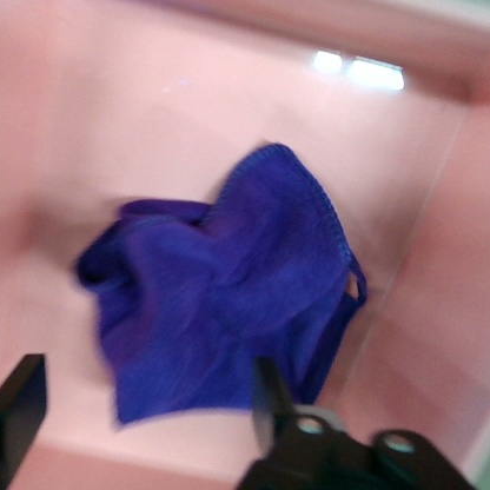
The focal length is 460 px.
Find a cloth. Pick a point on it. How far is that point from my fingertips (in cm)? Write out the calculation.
Where the fingertips would meet: at (153, 375), depth ~ 16.4 cm
Cloth: at (205, 289), depth ~ 24.6 cm
Forward = object depth - fingertip depth = 24.6 - 16.4 = 8.2 cm
Right of the fingertips ~ 2.3 cm
Down from the fingertips ~ -1.7 cm
Distance = sqrt(forward**2 + right**2 + down**2) = sqrt(8.2**2 + 2.3**2 + (-1.7)**2) = 8.7 cm
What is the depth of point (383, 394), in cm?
26.4
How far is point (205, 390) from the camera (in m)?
0.28
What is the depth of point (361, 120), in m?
0.24
